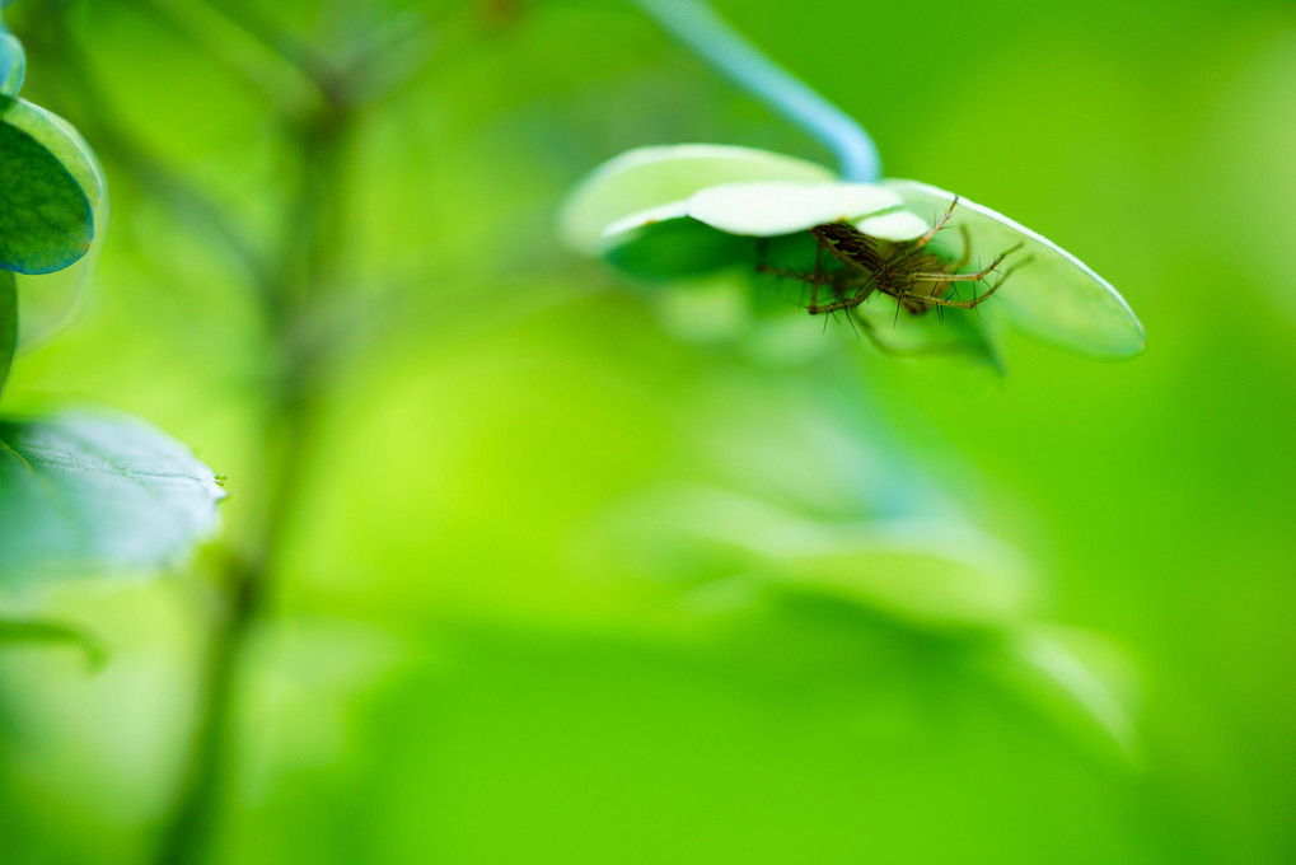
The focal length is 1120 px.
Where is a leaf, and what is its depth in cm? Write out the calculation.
Location: (667, 186)
Endpoints: (562, 211), (824, 168)
Size in pixels = sqrt((824 - 562)^2 + (211 - 168)^2) = 266 px
True size ≈ 1.8 cm
Depth = focal length * true size / size in pixels = 1120 * 1.8 / 266 = 7.6 cm
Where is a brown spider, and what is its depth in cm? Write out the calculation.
Location: (892, 271)
Endpoints: (757, 266), (1019, 266)
Size in pixels = 1019 - 757 = 262 px
True size ≈ 1.8 cm
Depth = focal length * true size / size in pixels = 1120 * 1.8 / 262 = 7.7 cm
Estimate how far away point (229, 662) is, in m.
0.10
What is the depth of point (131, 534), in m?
0.06
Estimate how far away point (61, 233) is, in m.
0.06
